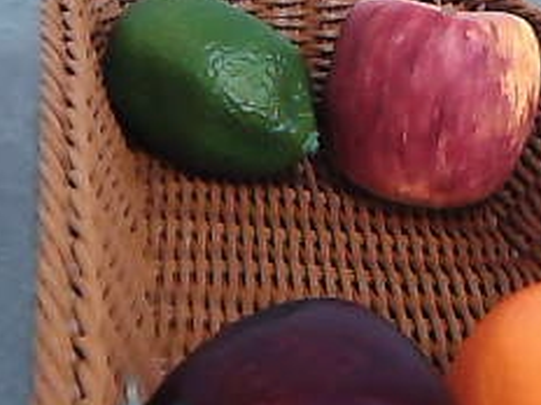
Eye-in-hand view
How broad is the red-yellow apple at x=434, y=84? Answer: Around 6.7 cm, I'd say.
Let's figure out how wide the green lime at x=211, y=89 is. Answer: That'd be about 5.7 cm.
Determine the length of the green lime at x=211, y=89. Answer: I'd say 8.0 cm.
